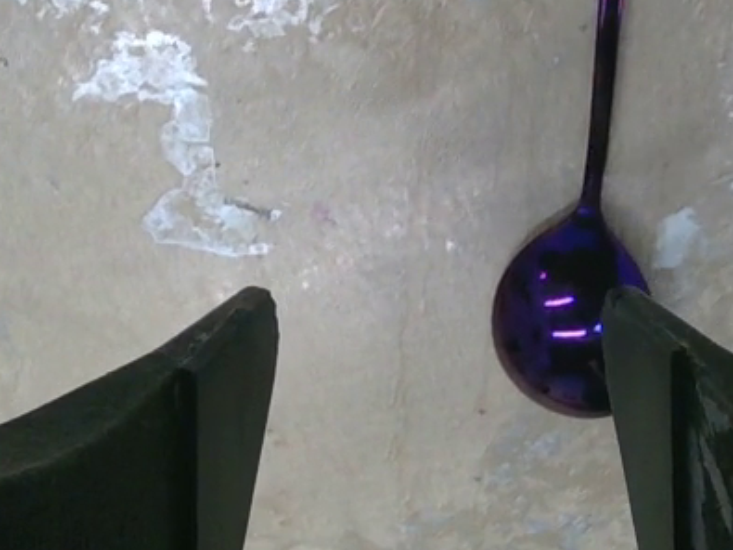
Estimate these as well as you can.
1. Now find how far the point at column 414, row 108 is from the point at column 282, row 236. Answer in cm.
4.9 centimeters
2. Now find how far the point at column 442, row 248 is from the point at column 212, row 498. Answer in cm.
9.4 centimeters
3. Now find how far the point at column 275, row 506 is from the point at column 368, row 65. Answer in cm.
14.6 centimeters
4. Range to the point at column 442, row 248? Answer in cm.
19.1 centimeters
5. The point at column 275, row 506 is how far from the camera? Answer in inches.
10.1 inches
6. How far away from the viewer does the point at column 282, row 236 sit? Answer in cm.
20.0 centimeters
